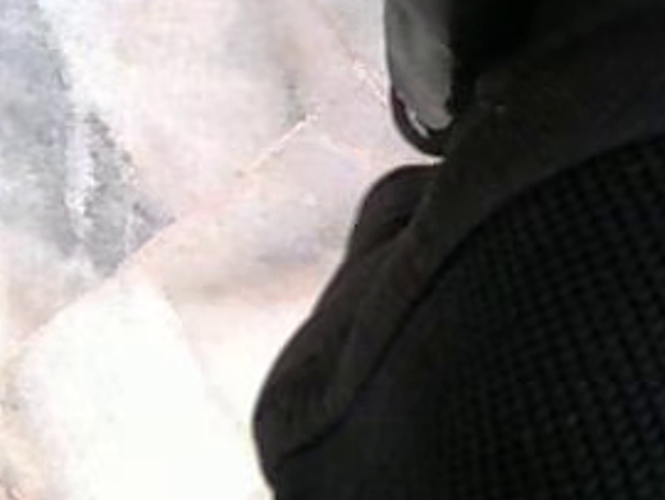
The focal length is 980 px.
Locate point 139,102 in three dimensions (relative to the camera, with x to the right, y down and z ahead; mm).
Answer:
(-154, -121, 844)

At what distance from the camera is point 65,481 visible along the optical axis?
2.980 feet

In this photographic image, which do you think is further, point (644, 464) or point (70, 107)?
point (70, 107)

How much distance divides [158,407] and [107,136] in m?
0.232

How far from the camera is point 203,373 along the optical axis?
887mm

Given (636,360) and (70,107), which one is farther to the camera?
(70,107)

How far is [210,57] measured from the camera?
0.831 meters

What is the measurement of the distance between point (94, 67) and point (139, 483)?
1.157ft

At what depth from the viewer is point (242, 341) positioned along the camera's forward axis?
0.882m

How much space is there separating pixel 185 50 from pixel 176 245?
160 millimetres

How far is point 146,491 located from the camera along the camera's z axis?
901 millimetres

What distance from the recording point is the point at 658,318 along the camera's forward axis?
5.7cm

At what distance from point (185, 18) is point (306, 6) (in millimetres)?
97

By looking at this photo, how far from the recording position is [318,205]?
85.1cm

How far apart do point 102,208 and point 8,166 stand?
0.271 feet

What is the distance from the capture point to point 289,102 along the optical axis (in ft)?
2.747

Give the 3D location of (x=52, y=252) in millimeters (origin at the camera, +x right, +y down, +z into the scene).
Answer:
(-225, 1, 873)

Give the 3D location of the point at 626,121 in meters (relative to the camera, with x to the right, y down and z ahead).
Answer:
(0.018, -0.008, 0.061)

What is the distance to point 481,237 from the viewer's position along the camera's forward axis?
0.207ft

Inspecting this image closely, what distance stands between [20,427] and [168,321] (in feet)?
0.512
